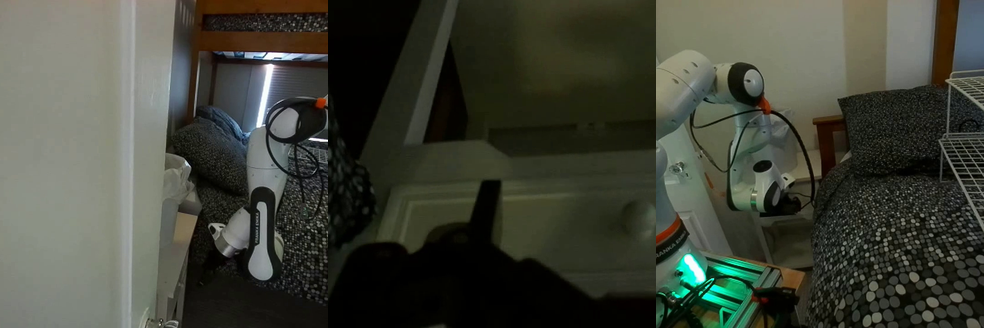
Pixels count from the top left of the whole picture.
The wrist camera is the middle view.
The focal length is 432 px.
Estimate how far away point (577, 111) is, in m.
0.646
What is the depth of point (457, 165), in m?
0.277
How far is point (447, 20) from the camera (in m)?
0.441
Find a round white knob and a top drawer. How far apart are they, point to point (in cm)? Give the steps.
Round white knob: pixel (639, 219), depth ~ 22.6 cm
Top drawer: pixel (561, 241), depth ~ 23.8 cm
Offset in the image plane ~ 4.3 cm
Depth offset = 23.8 - 22.6 = 1.2 cm
Total distance = sqrt(offset in the image plane**2 + depth offset**2) = sqrt(4.3**2 + 1.2**2) = 4.5 cm
